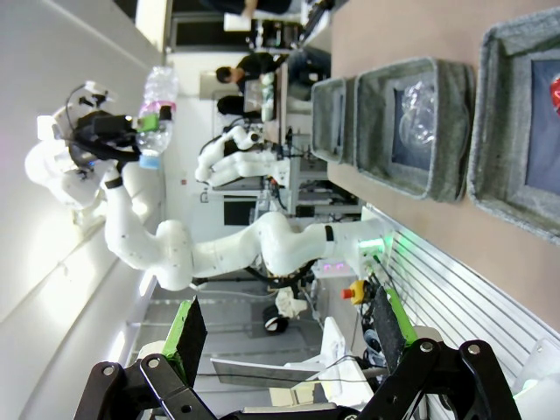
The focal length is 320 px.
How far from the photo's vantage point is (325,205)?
262.4 centimetres

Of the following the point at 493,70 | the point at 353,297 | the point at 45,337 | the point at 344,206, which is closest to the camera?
the point at 493,70

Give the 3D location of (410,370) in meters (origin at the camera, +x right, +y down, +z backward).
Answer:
(0.039, 0.045, -0.082)

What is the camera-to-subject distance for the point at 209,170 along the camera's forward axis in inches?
98.60

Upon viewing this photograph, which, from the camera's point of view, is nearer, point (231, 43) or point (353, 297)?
point (353, 297)

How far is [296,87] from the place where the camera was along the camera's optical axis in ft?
7.86

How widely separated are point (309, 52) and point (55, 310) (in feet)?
8.77

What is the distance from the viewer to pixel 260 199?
10.695 ft

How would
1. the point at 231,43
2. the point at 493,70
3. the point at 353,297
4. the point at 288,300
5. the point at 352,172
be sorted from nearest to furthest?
the point at 493,70 < the point at 352,172 < the point at 353,297 < the point at 288,300 < the point at 231,43

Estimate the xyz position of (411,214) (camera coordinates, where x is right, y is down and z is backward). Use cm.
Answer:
(26.6, -0.6, -60.4)

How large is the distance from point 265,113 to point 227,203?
105.0 centimetres

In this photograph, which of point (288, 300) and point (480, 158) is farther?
point (288, 300)

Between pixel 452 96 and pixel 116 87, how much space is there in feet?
13.58

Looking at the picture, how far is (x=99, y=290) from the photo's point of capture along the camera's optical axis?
9.115 ft

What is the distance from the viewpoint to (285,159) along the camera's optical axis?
96.44 inches

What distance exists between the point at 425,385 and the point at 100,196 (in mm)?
3528

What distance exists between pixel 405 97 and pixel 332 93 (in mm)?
411

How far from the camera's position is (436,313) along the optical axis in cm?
70.8

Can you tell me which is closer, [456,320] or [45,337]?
[456,320]

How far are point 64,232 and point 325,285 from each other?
9.362 feet

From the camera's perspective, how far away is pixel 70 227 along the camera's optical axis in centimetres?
231.9

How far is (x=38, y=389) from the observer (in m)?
1.43

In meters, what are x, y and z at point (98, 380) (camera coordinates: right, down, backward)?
(-0.060, 0.054, -0.085)
